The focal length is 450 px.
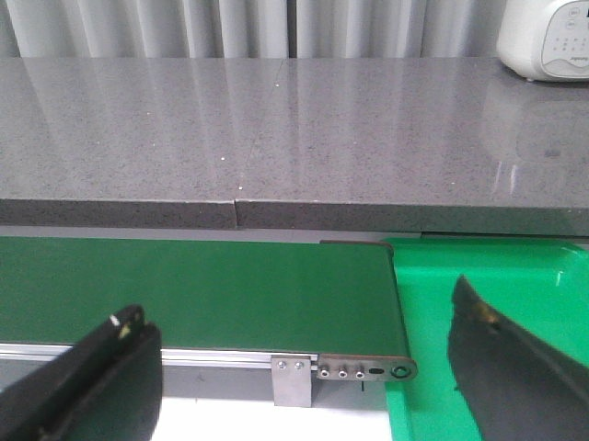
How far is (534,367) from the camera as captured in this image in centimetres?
8.0

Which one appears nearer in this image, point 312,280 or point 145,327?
point 145,327

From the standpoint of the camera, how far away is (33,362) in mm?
398

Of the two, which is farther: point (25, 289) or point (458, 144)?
point (458, 144)

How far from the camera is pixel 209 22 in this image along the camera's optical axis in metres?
1.078

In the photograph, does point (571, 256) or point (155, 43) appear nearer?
point (571, 256)

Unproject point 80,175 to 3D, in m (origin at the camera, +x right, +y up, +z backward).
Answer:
(-0.276, 0.046, -0.597)

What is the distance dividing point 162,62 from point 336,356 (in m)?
0.894

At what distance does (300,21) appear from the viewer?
104.6 cm

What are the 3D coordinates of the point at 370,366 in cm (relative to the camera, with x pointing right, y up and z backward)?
(6.5, -12.9, -37.4)

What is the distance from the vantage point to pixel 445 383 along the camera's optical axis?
1.410 ft

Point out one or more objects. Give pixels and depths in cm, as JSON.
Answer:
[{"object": "green conveyor belt", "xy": [203, 289], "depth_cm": 44.2}, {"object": "grey speckled countertop", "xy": [277, 129], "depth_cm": 72.0}, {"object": "white appliance", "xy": [548, 38], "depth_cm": 78.8}, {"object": "bright green tray", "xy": [515, 277], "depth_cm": 55.1}]

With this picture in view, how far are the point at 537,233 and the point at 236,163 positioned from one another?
380mm

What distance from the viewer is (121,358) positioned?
0.314 ft

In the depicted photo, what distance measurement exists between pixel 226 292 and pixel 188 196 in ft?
0.523

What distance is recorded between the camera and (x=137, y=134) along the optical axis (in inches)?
27.88

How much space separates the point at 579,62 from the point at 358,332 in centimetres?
71.0

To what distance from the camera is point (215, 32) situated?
1.097m
